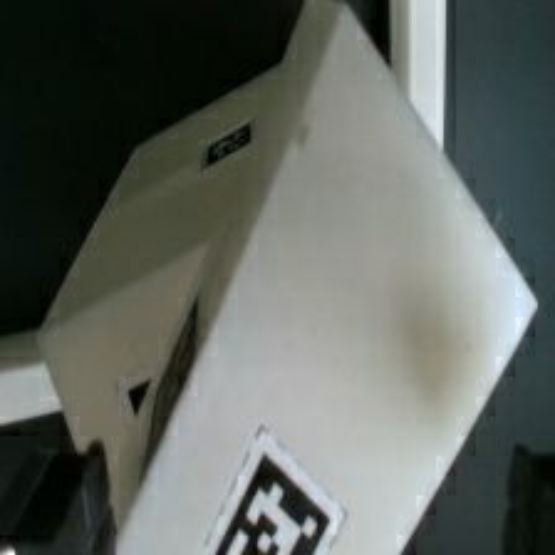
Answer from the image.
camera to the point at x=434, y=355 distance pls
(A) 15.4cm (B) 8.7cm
B
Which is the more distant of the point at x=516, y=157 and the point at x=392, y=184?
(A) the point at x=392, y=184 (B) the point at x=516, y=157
B
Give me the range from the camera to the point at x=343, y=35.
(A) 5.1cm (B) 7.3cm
B
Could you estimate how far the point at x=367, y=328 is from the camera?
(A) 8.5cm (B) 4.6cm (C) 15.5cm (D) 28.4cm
A
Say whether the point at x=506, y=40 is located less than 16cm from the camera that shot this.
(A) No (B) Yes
A
